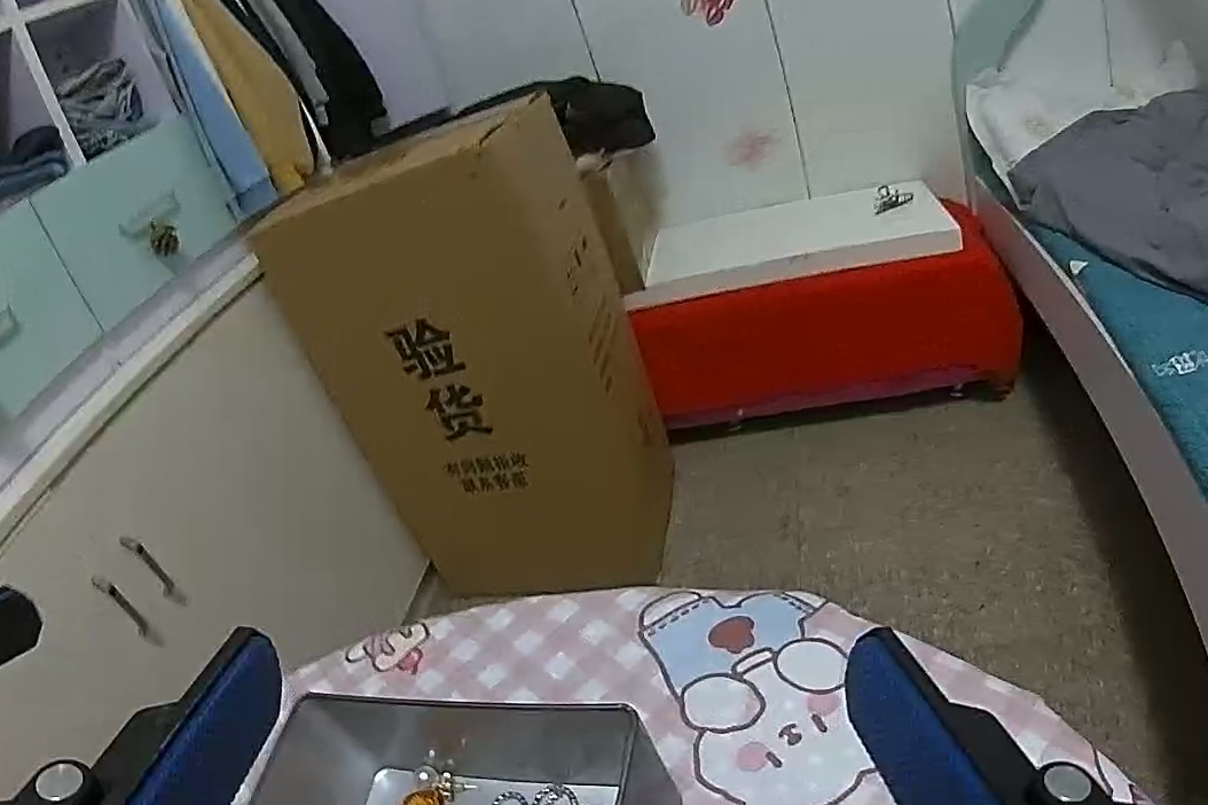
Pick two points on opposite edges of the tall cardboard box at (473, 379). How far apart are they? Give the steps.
Actual size ≈ 52.7 cm
Opposite edges: (345, 425), (631, 323)
Apparent size = √((631 − 345)² + (425 − 323)²) = 304 px
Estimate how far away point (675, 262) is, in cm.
140.9
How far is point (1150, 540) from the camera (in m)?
0.889
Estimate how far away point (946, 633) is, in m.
0.962
